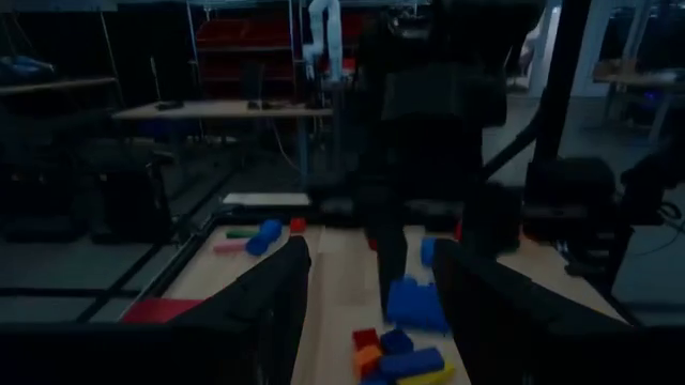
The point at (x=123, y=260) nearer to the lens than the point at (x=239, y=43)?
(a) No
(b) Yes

b

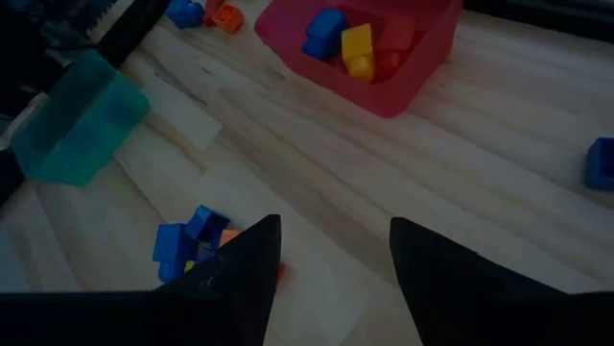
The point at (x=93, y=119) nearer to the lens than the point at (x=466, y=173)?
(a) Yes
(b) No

b

